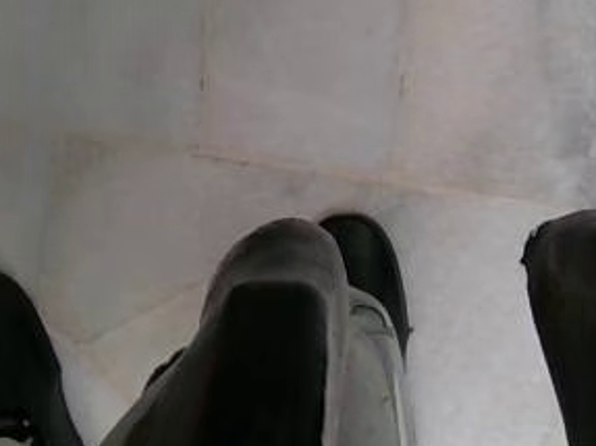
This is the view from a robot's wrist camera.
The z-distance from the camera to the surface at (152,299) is 0.660 metres.
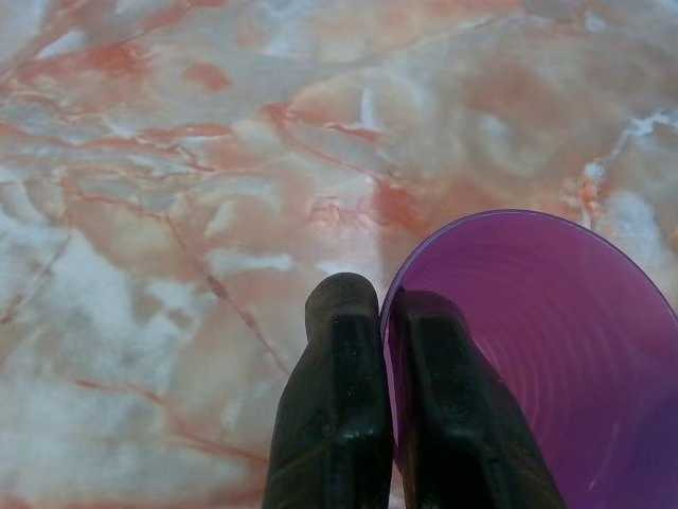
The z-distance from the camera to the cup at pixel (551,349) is 0.129 metres.
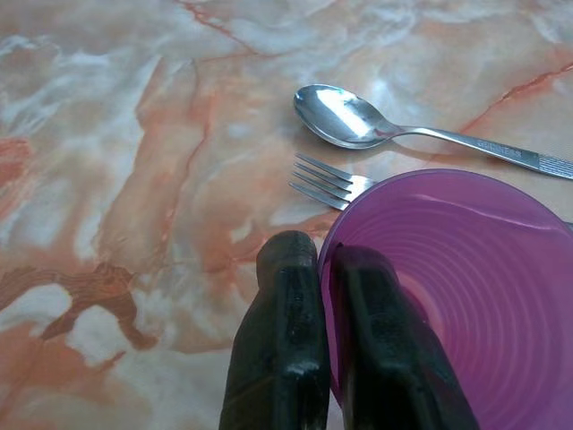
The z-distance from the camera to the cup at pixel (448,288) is 0.133 metres.
